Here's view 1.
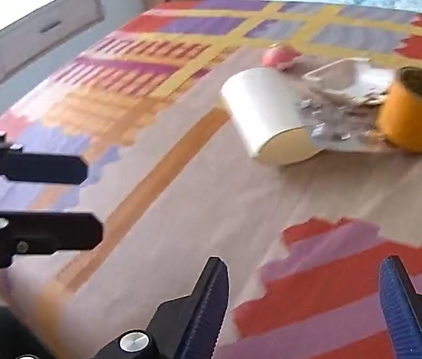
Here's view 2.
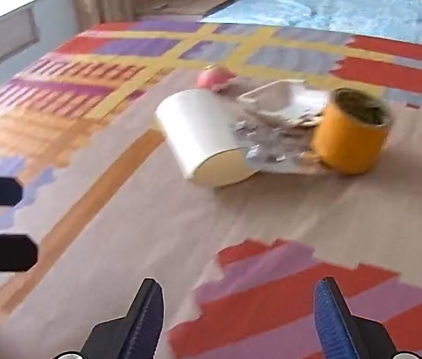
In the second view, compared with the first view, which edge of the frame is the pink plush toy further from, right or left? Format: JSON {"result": "right"}
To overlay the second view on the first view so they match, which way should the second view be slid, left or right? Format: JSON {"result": "right"}
